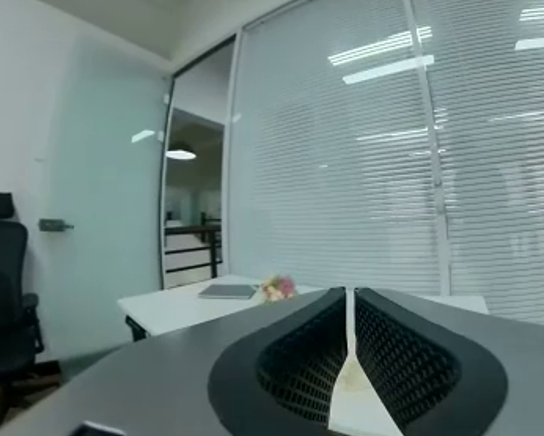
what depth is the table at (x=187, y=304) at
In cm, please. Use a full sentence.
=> Seen from the camera, the table at (x=187, y=304) lies at a depth of 92.3 centimeters.
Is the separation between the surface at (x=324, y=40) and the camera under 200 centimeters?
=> yes
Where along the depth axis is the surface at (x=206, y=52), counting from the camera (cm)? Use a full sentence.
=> In this image, the depth of the surface at (x=206, y=52) is roughly 171.6 centimeters.
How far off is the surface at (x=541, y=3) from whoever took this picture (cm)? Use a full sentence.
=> Seen from the camera, the surface at (x=541, y=3) lies at a depth of 28.7 centimeters.
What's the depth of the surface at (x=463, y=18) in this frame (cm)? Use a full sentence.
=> Seen from the camera, the surface at (x=463, y=18) lies at a depth of 54.0 centimeters.
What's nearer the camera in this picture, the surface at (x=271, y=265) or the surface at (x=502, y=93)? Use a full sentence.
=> Of the two, the surface at (x=271, y=265) and the surface at (x=502, y=93), the one nearest the camera is the surface at (x=502, y=93).
